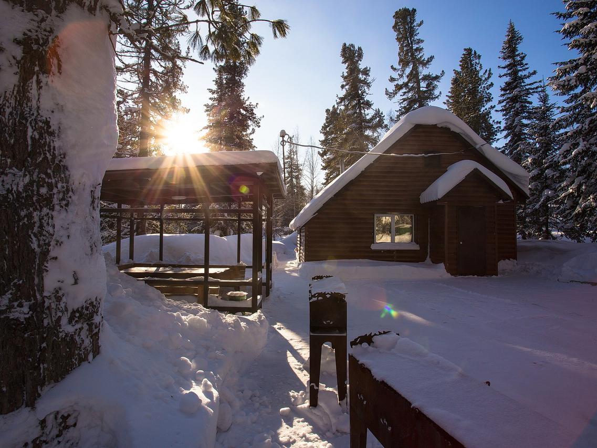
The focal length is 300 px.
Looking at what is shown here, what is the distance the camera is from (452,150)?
44.2 feet

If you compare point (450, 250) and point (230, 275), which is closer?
point (230, 275)

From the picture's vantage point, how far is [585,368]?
13.3ft

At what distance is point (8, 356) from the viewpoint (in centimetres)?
168

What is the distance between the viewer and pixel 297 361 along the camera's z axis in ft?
14.5

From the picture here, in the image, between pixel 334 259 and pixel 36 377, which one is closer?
pixel 36 377

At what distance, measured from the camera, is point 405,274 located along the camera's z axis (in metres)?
11.8

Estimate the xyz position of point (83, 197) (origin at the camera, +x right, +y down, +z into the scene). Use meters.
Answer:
(-1.56, -0.19, 2.12)

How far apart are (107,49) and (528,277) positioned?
14.3m

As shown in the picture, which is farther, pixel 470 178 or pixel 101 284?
pixel 470 178

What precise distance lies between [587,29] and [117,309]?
2024 centimetres

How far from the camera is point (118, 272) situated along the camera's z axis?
5228mm

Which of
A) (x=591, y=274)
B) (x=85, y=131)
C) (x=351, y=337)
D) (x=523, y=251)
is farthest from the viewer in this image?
(x=523, y=251)

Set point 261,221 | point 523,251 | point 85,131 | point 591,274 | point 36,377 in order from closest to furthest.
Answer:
point 36,377 → point 85,131 → point 261,221 → point 591,274 → point 523,251

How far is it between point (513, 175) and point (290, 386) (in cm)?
1347

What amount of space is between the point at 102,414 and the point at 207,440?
0.72 m

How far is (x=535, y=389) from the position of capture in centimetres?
346

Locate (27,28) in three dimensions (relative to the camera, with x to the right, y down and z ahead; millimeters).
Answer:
(-1748, -1262, 1863)

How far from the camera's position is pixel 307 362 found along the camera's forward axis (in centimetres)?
428

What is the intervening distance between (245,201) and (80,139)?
817cm

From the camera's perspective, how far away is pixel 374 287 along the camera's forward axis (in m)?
9.80

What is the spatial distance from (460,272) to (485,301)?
4.39 m

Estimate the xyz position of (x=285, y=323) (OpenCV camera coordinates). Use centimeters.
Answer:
(-29, 210, 636)
